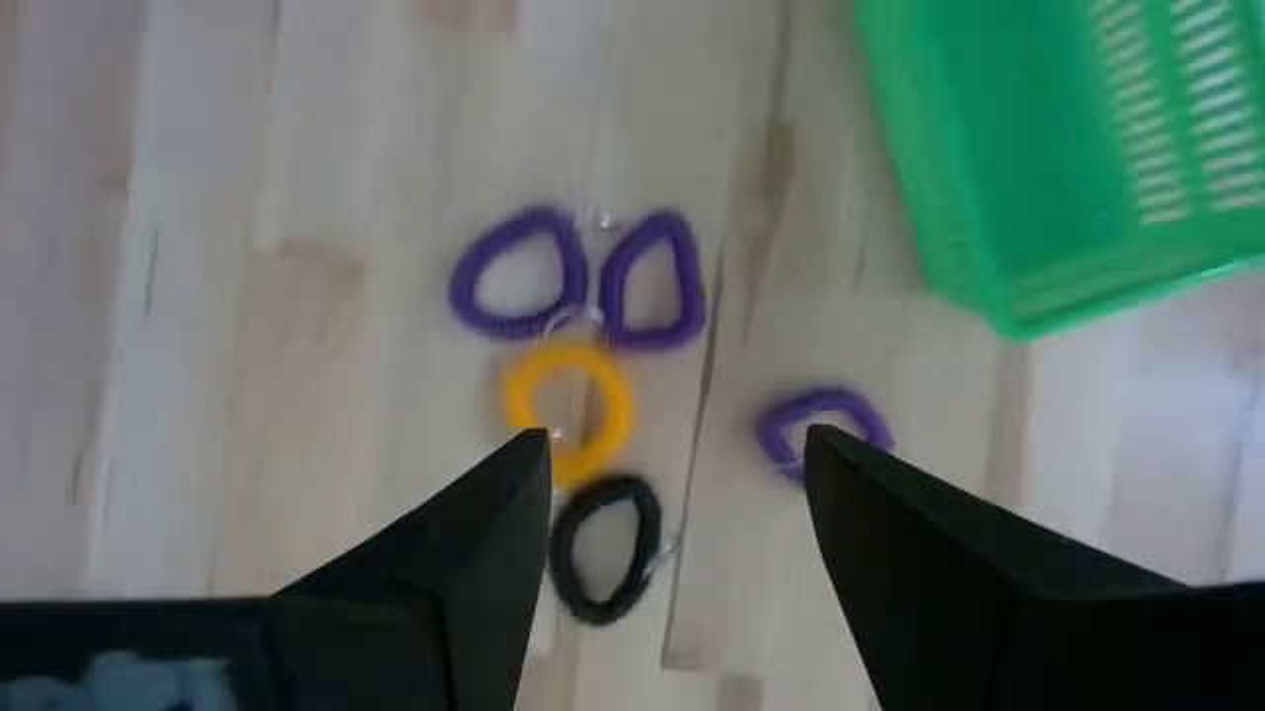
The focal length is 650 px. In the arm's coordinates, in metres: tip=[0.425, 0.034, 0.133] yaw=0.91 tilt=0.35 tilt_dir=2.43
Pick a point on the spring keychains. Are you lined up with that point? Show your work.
Spring keychains: at (574, 403)
Going straight down, the gripper lands at: (651, 396)
Gap right in the picture ≈ -0.030 m
Gap up in the picture ≈ -0.003 m
Picture right, in the arm's axes = (cos(yaw), sin(yaw)) = (cos(0.91), sin(0.91)) = (0.614, 0.790)
Picture up, in the arm's axes = (-sin(yaw), cos(yaw)) = (-0.790, 0.614)
Move = gap right * picture right + gap up * picture up = -0.030 * (0.614, 0.790) + (-0.003) * (-0.790, 0.614) = (-0.016, -0.026) m
Target = tip + move = (0.425, 0.034) + (-0.016, -0.026) = (0.409, 0.008) m
Length of the move = sqrt((-0.016)^2 + (-0.026)^2) = 0.031 m
Lined up (within 0.02 m)? 0.031 >= 0.02, so no
